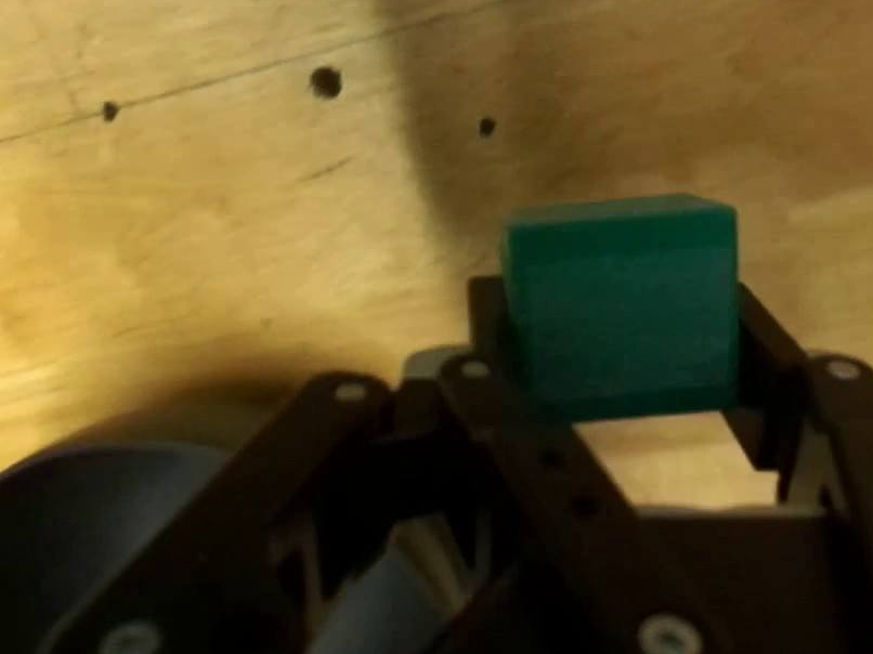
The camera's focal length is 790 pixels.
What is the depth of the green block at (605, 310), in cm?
14.4
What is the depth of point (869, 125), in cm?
22.8
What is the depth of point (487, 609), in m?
0.082
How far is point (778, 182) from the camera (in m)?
0.237
